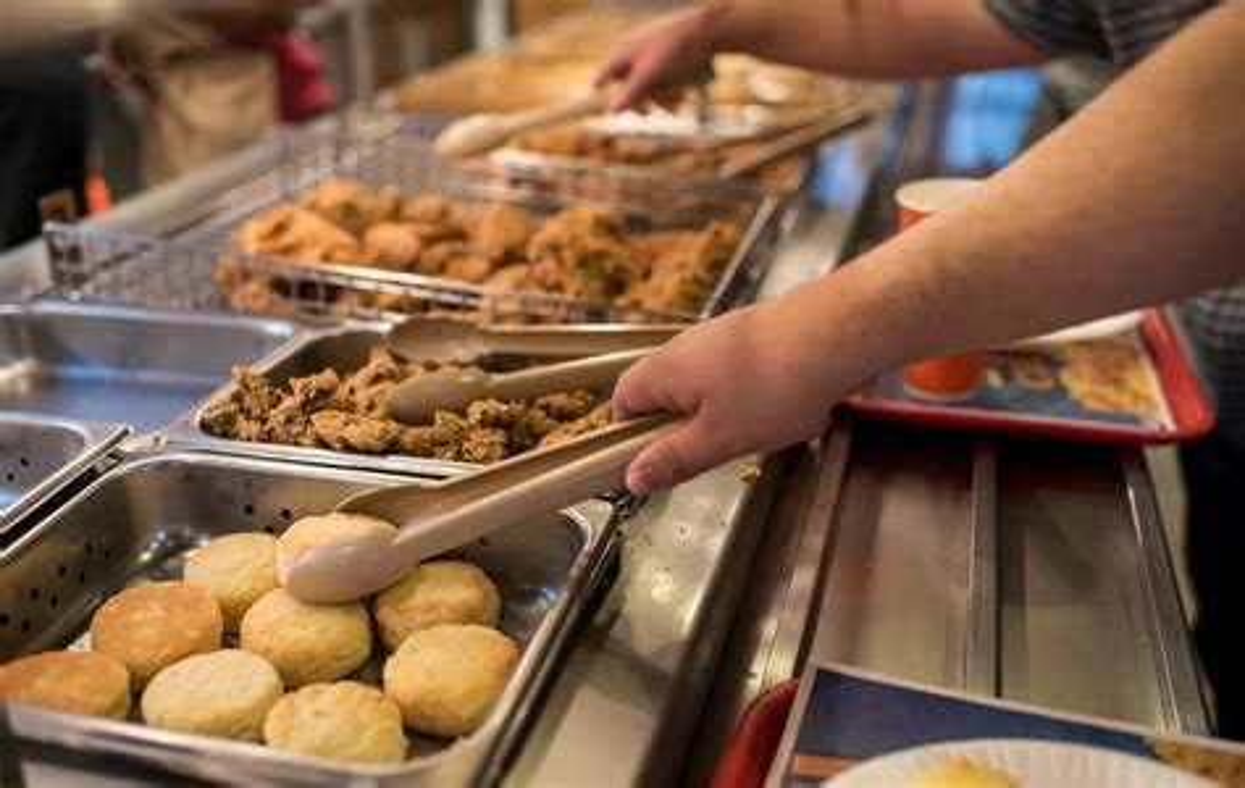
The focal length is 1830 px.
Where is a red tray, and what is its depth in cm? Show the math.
Pixel: (1070, 426)
Edge pixels: (854, 408), (1204, 392)
Apparent size = √((1204 - 854)² + (408 - 392)²) = 350 px
Real size ≈ 25.1 cm
Depth = focal length · real size / apparent size = 1830 · 25.1 / 350 = 131.2 cm
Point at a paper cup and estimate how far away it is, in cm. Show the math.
Pixel: (954, 366)
Edge pixels: (928, 179), (946, 400)
Apparent size = √((946 - 928)² + (400 - 179)²) = 222 px
Real size ≈ 15.7 cm
Depth = focal length · real size / apparent size = 1830 · 15.7 / 222 = 129.4 cm
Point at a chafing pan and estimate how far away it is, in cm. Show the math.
Pixel: (300, 366)
Edge pixels: (158, 432), (476, 466)
Apparent size = √((476 - 158)² + (466 - 432)²) = 320 px
Real size ≈ 22.3 cm
Depth = focal length · real size / apparent size = 1830 · 22.3 / 320 = 127.5 cm
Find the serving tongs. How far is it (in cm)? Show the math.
Pixel: (468, 510)
Edge pixels: (287, 584), (676, 424)
Apparent size = √((676 - 287)² + (584 - 424)²) = 421 px
Real size ≈ 23.3 cm
Depth = focal length · real size / apparent size = 1830 · 23.3 / 421 = 101.3 cm
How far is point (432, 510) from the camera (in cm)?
102.7
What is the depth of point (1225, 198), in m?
0.948
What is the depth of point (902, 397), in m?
1.298
